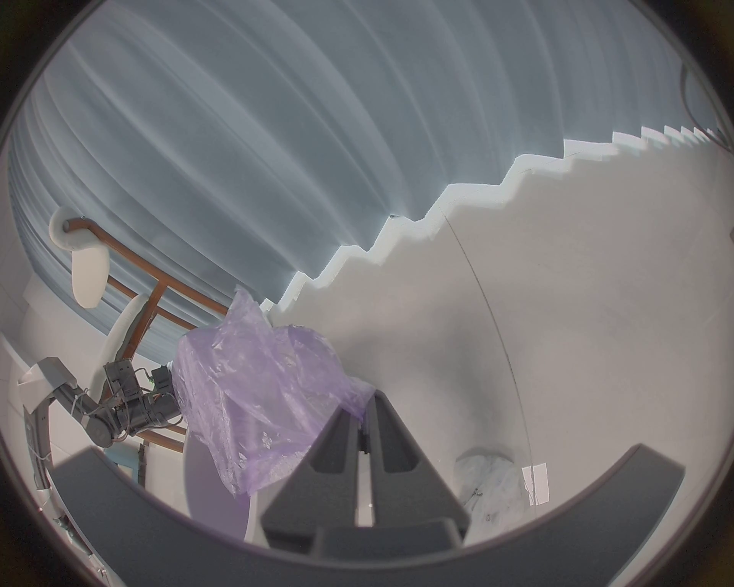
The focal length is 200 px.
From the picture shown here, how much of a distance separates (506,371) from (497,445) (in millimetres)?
92

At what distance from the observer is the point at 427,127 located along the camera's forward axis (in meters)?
0.327

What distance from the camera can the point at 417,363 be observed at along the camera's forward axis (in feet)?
0.964

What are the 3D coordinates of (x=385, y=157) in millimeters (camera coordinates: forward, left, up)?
(368, -41, 289)

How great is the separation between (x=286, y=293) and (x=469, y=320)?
611mm

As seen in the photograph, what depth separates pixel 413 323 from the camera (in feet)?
1.115

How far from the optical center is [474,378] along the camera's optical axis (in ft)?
0.760

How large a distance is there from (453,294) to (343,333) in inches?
9.75

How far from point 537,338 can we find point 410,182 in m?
0.386

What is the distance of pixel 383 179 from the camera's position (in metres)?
0.433

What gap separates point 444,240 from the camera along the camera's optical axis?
1.291 ft

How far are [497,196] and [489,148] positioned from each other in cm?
10.5

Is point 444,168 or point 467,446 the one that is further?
point 444,168

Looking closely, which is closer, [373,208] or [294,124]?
[294,124]

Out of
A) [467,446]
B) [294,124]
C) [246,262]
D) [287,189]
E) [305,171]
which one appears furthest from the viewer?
[246,262]

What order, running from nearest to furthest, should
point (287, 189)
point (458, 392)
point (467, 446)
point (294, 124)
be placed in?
point (467, 446) < point (458, 392) < point (294, 124) < point (287, 189)

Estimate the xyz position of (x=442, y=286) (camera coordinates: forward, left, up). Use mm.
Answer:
(344, -137, 15)

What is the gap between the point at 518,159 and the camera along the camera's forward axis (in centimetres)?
32.6

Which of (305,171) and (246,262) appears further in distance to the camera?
(246,262)

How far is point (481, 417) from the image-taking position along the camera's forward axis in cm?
20.1

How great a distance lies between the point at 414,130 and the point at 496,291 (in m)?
0.341

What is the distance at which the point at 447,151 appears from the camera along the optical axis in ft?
1.223

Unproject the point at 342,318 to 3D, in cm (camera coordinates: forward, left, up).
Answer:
(46.8, 5.6, -5.6)
